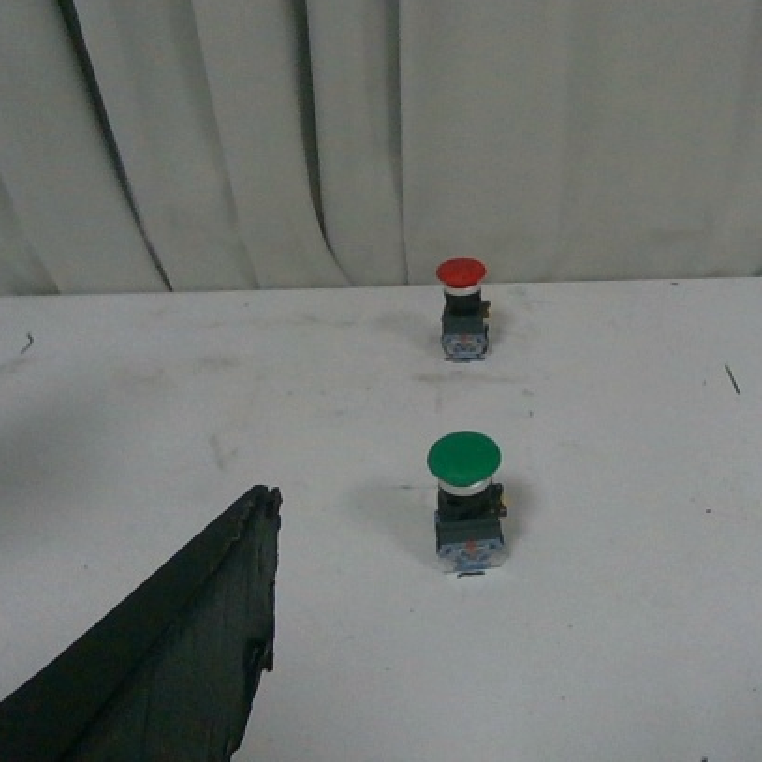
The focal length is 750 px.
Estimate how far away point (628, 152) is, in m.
0.619
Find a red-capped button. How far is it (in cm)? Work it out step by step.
Location: (457, 274)
Edges: (437, 274), (485, 274)
Size in pixels = 485 − 437 = 48 px
True size ≈ 3.7 cm
Depth = focal length × true size / size in pixels = 750 × 3.7 / 48 = 57.8 cm
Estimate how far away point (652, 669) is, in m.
0.361
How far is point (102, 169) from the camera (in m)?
0.627
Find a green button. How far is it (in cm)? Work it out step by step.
Location: (465, 457)
Edges: (427, 458), (498, 458)
Size in pixels = 498 − 427 = 71 px
True size ≈ 3.6 cm
Depth = focal length × true size / size in pixels = 750 × 3.6 / 71 = 38.0 cm
